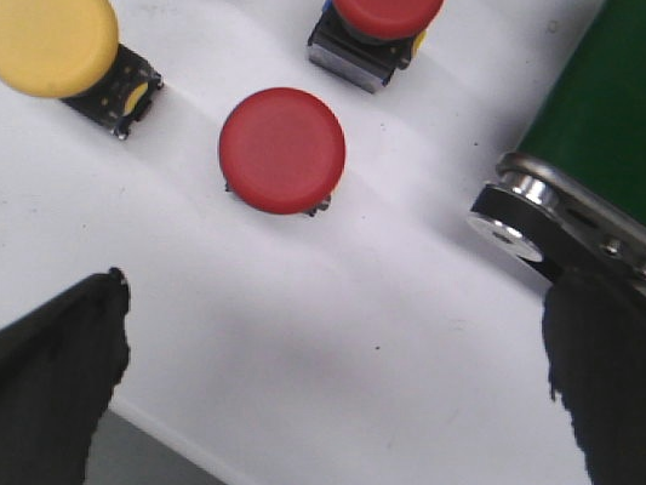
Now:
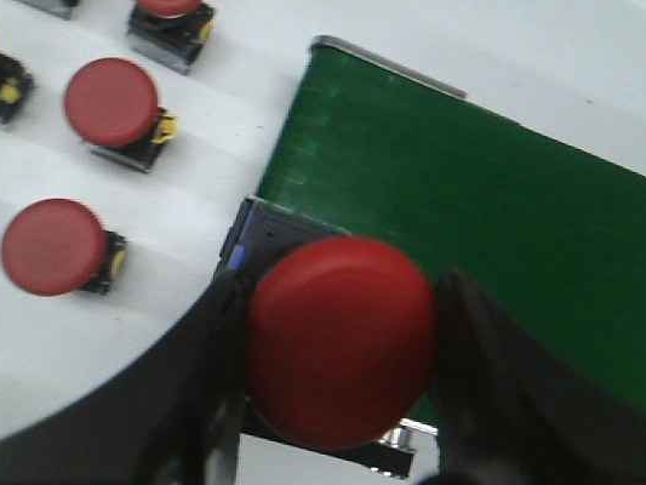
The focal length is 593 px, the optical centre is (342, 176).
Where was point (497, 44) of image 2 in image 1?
out of view
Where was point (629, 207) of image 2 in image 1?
out of view
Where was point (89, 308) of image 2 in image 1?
[350, 103]
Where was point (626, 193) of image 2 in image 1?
out of view
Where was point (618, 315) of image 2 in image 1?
out of view
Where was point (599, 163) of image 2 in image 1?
out of view
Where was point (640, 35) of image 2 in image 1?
out of view
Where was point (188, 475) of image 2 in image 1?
on the gripper
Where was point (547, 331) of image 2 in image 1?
out of view
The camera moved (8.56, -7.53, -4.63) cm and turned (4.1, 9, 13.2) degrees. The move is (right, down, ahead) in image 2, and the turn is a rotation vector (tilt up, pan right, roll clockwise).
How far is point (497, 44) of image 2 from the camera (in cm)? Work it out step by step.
In image 1: out of view, so can't triangulate
Depth ~ 39.2 cm
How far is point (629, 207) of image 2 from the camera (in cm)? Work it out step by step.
In image 1: out of view, so can't triangulate
Depth ~ 30.6 cm
